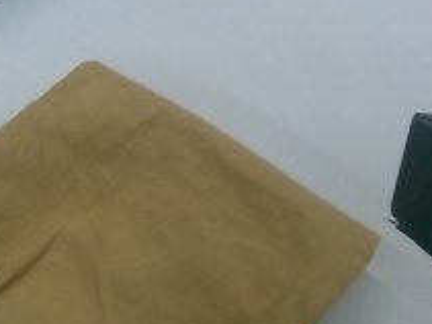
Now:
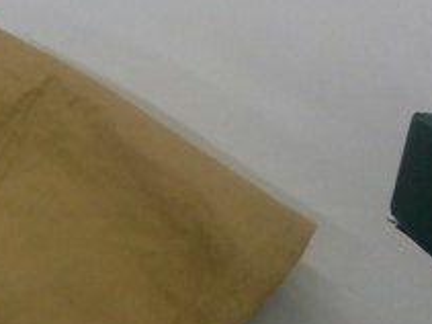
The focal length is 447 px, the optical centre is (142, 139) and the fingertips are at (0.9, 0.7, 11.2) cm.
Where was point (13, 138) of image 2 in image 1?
[129, 157]
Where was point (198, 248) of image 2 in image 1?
[294, 246]
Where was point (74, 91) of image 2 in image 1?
[183, 123]
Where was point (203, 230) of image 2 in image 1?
[297, 234]
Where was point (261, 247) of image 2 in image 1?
[343, 247]
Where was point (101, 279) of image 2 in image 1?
[216, 269]
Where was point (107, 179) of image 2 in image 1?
[215, 193]
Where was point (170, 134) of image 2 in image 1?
[266, 161]
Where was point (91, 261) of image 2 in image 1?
[206, 255]
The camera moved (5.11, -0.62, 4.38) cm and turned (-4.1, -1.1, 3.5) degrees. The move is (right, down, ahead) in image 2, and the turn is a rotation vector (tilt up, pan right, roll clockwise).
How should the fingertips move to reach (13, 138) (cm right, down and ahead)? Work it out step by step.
Same point in image 1: (129, 157)
Lens distortion: small
Without the rotation = (129, 157) rotated by (4.1, 1.1, -3.5) degrees = (138, 126)
Shift in x = 138 - 13 = 125 px
Pixels from centre = 138 - 142 = -4 px
Depth = (focal length * move right - pixels from centre * move ahead) / shift = (447 * 5.11 - (-4) * 4.38) / 125 = (2284.17 - (-17.52)) / 125 = 2301.69 / 125 = 18.4 cm
Right of the camera = (x - centre x) * depth / focal length = (13 - 142) * 18.4 / 447 = -5.3 cm
Down from the camera = (y - centre y) * depth / focal length = (138 - 139) * 18.4 / 447 = 0.0 cm
Offset = (right, down, depth) - fingertips = (-5.3, 0.0, 18.4) - (0.9, 0.7, 11.2) = (-6.2, -0.7, 7.2) cm
Is that point where the fingertips would close? no
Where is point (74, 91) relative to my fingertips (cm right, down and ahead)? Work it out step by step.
Same point in image 1: (183, 123)
Lens distortion: small
Without the rotation = (183, 123) rotated by (4.1, 1.1, -3.5) degrees = (190, 88)
Shift in x = 190 - 74 = 116 px
Pixels from centre = 190 - 142 = 48 px
Depth = (focal length * move right - pixels from centre * move ahead) / shift = (447 * 5.11 - 48 * 4.38) / 116 = (2284.17 - 210.24) / 116 = 2073.93 / 116 = 17.9 cm
Right of the camera = (x - centre x) * depth / focal length = (74 - 142) * 17.9 / 447 = -2.7 cm
Down from the camera = (y - centre y) * depth / focal length = (91 - 139) * 17.9 / 447 = -1.9 cm
Offset = (right, down, depth) - fingertips = (-2.7, -1.9, 17.9) - (0.9, 0.7, 11.2) = (-3.6, -2.6, 6.7) cm
Is that point where the fingertips would close? no
